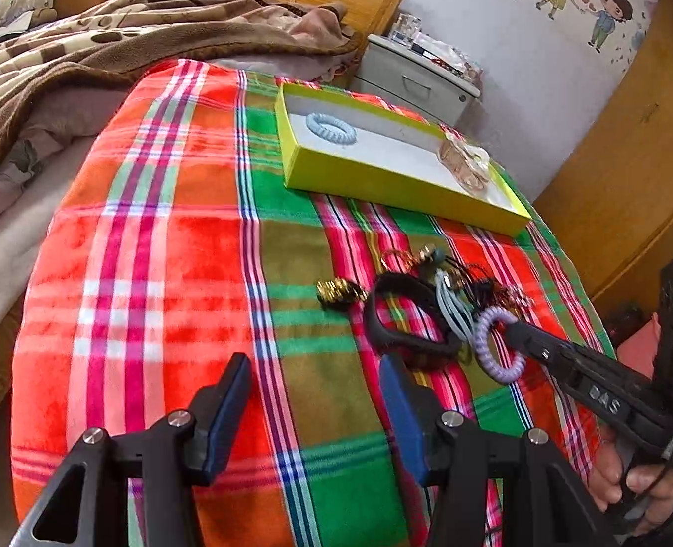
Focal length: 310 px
**Which one is less deep in the scene, the surface at (378, 426) or the surface at (497, 366)?
A. the surface at (378, 426)
B. the surface at (497, 366)**
A.

**what is distance between the surface at (497, 366) and the surface at (204, 320)
A. 0.177 meters
B. 0.823 meters
C. 0.382 meters**
A.

**Depth estimate for the surface at (204, 320), please.
A. 0.127 meters
B. 0.043 meters
C. 0.074 meters
D. 0.218 meters**
A.

**Is the surface at (264, 148) further away from the camera than the surface at (66, 147)?
A. No
B. Yes**
A.

